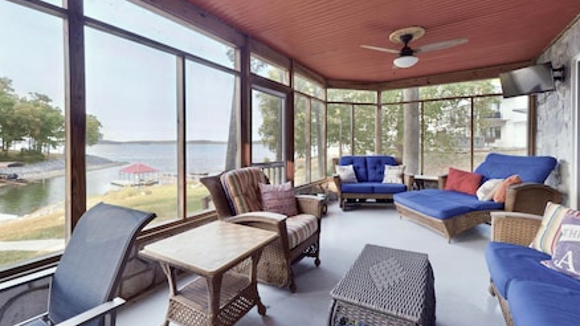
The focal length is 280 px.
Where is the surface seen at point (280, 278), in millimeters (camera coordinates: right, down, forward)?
(-67, 894, 2243)

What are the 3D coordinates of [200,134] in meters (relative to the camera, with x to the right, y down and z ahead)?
(-0.94, -0.31, 3.00)

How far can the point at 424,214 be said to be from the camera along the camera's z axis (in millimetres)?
3470

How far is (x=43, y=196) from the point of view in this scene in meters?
1.90

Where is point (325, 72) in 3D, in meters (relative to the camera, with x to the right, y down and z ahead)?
(0.68, -1.72, 5.14)

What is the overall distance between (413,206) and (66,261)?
354cm

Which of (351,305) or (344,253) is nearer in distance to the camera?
(351,305)

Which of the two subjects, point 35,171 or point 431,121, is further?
point 431,121

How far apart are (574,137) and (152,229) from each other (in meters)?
4.70

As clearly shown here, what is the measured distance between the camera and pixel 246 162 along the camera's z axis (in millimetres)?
3546

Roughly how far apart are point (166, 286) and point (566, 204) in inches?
184

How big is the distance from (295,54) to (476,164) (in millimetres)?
3817

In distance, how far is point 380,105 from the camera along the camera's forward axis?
5.79 meters

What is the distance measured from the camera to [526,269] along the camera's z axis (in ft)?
5.08

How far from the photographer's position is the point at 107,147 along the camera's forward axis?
2.19m

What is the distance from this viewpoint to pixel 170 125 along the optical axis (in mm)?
2665

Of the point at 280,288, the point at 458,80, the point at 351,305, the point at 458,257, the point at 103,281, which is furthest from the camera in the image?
the point at 458,80

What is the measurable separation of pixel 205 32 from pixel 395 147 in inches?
174

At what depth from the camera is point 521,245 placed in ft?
6.37

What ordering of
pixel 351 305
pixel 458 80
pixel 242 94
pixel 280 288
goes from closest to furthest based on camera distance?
pixel 351 305, pixel 280 288, pixel 242 94, pixel 458 80

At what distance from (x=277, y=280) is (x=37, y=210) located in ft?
5.53

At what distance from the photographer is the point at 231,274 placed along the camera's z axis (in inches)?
83.1

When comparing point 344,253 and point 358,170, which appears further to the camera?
point 358,170
